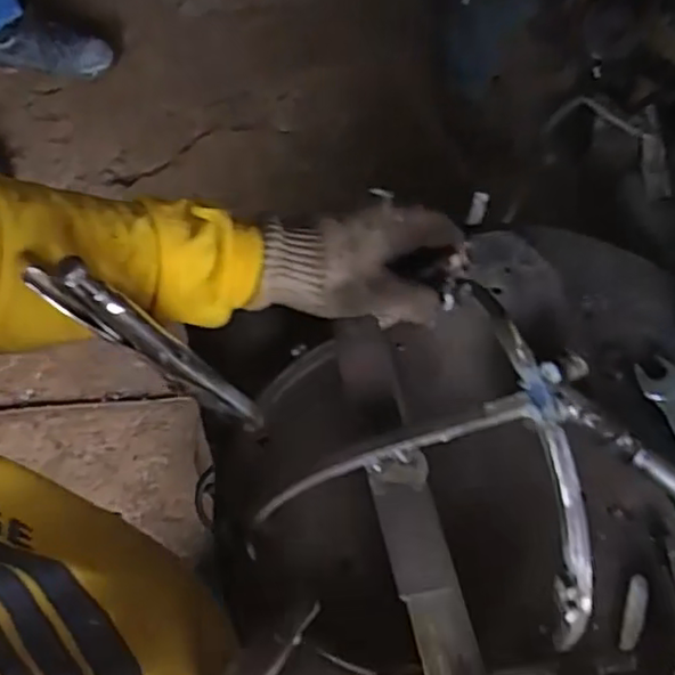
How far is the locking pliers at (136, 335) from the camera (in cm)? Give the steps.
Opposite edges: (34, 259), (254, 431)
Real size across the view: about 15.4 cm
Apparent size = sqrt((254 - 34)^2 + (431 - 259)^2) = 279 px
Focal length: about 720 px
Distance from the camera = focal length * real size / apparent size = 720 * 15.4 / 279 = 39.7 cm
